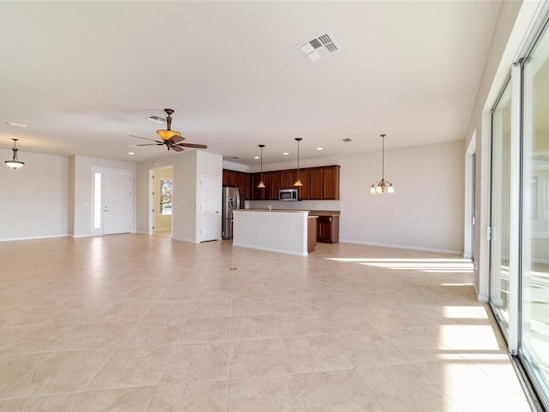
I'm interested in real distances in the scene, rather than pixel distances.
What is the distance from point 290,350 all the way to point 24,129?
675 centimetres

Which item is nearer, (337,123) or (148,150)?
(337,123)

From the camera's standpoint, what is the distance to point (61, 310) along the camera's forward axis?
2735mm

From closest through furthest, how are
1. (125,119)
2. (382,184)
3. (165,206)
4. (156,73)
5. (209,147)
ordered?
(156,73)
(125,119)
(382,184)
(209,147)
(165,206)

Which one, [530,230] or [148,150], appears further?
[148,150]

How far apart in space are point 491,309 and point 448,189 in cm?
412

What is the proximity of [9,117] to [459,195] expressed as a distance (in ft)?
30.6

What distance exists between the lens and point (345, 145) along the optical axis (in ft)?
22.1

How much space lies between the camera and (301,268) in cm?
471

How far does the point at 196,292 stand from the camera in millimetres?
3376

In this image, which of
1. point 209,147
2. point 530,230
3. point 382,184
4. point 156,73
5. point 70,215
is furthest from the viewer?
point 70,215

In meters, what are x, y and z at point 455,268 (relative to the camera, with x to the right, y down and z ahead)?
(3.33, 1.15, 4.78)

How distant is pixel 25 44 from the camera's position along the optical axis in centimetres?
245

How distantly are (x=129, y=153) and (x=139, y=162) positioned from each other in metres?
1.94

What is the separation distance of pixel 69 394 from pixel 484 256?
4115mm

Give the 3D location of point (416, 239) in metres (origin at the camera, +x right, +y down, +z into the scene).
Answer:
(3.67, 0.87, 6.74)

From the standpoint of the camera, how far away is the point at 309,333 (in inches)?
92.9

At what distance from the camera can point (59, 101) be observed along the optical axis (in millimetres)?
3790

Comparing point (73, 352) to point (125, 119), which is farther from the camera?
point (125, 119)

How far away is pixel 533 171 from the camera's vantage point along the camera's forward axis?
1906 mm

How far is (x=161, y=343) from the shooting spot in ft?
7.03

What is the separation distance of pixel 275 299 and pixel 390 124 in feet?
12.8

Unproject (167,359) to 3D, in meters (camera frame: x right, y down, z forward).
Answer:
(-0.81, 1.16, 1.93)
